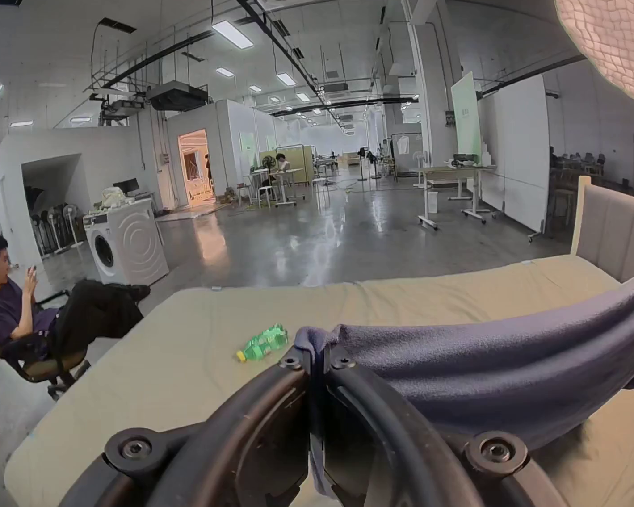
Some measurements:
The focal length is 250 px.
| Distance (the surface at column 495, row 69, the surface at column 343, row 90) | 4.82 m |
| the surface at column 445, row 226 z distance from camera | 2.98 m |
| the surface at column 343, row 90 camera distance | 6.52 m |
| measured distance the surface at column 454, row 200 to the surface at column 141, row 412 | 4.93 m |
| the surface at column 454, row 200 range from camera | 4.16 m |
